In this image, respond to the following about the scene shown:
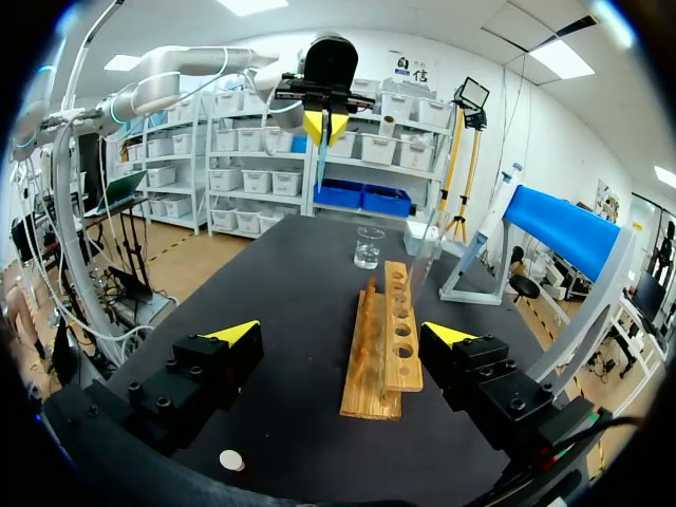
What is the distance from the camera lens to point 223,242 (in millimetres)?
2199

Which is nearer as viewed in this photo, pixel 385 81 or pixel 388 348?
pixel 388 348

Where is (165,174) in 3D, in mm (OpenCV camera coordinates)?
(-2447, -1005, 2233)

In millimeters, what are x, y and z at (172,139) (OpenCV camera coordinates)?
(-2306, -1462, 2103)

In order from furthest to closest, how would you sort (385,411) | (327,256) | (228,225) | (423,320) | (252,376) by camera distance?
(228,225) > (327,256) > (423,320) > (252,376) > (385,411)

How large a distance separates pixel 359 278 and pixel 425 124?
168.6 centimetres

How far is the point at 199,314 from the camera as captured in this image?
30.5cm

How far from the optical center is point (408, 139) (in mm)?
1628

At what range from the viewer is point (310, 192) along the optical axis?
1.951m

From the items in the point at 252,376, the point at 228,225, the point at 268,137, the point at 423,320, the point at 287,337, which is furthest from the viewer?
the point at 228,225

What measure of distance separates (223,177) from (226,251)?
75.9 cm

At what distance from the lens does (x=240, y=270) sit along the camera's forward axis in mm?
444

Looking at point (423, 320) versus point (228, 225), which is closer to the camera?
point (423, 320)

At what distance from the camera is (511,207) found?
0.298m

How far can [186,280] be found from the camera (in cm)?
150.6

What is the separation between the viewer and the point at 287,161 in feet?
7.590

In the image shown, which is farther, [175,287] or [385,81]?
[385,81]

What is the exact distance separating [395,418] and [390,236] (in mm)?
609

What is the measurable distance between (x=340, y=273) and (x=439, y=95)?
240.7 centimetres

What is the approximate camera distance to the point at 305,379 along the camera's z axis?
0.241 meters

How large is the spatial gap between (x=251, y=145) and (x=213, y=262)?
1166mm

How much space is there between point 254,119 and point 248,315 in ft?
8.371

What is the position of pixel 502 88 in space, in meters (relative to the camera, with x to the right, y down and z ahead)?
(1.897, -1.892, 1.598)
